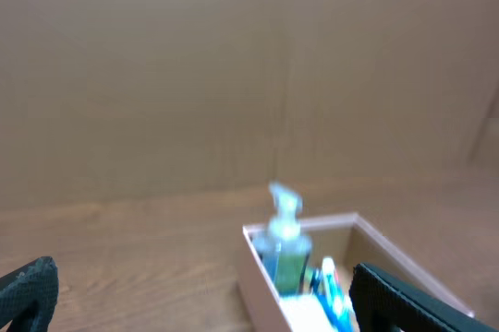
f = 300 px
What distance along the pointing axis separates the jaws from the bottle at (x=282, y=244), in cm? 23.1
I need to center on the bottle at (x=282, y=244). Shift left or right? right
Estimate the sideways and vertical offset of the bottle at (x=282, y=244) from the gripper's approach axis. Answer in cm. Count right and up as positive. 9.8, -18.8
